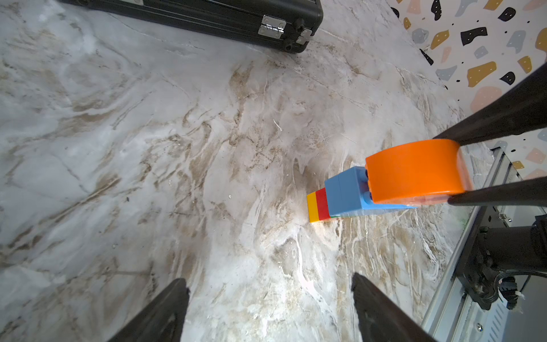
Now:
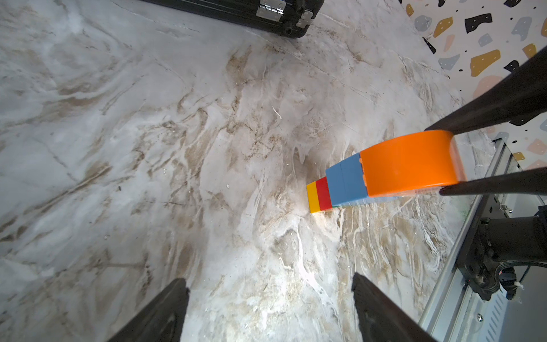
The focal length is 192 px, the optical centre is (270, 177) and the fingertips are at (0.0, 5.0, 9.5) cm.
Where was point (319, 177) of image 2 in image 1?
[318, 187]
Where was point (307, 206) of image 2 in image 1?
[306, 215]
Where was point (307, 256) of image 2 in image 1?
[306, 264]
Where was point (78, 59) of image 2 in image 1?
[92, 78]
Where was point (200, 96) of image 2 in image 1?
[204, 110]
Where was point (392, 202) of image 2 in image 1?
[391, 211]
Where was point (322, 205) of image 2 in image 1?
[321, 215]
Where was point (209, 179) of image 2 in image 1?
[212, 189]
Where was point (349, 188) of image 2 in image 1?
[347, 197]
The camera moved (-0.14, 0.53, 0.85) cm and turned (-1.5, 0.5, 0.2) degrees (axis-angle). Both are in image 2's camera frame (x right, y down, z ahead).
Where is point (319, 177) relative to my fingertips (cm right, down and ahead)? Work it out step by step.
In image 1: (318, 187)
Lens distortion: small
Corrected for the turn = (318, 187) rotated by (1.5, -0.5, -0.2) degrees = (316, 182)
Shift in y = 182 - 177 = 5 px, too small to triangulate
Depth: about 24.3 cm
Right of the camera = (x - centre x) * depth / focal length = (319 - 270) * 24.3 / 192 = 6.2 cm
Down from the camera = (y - centre y) * depth / focal length = (177 - 177) * 24.3 / 192 = 0.0 cm
Offset = (right, down, depth) - fingertips = (6.2, 0.0, 24.3) - (0.0, 5.0, 9.5) = (6.2, -5.0, 14.8) cm
If I closed now, would that point be between the fingertips? no
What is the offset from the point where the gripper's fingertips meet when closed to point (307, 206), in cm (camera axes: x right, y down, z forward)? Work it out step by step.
In image 1: (306, 215)
Lens distortion: small
Corrected for the turn = (306, 215) rotated by (1.5, -0.5, -0.2) degrees = (304, 210)
Shift in y = 210 - 206 = 4 px, too small to triangulate
Depth: about 22.5 cm
Right of the camera: about 4.3 cm
Down from the camera: about 3.2 cm
Offset = (right, down, depth) - fingertips = (4.3, 3.2, 22.5) - (0.0, 5.0, 9.5) = (4.3, -1.8, 13.0) cm
If I closed now, would that point be between the fingertips? no
